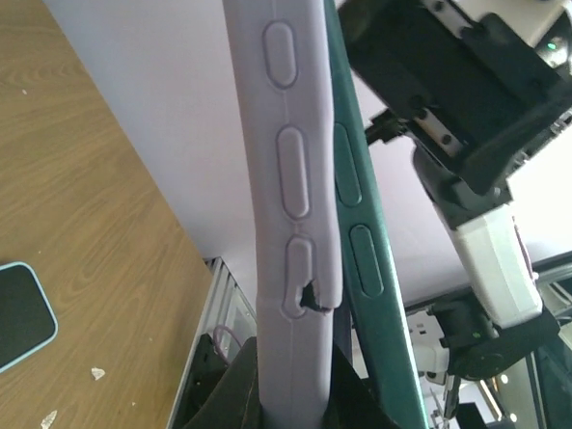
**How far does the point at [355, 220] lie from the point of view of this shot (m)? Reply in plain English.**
Close to 0.081 meters.

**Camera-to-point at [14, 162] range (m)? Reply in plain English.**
Roughly 0.376 meters from the viewpoint.

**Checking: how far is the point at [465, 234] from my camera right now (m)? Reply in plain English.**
0.333 meters.

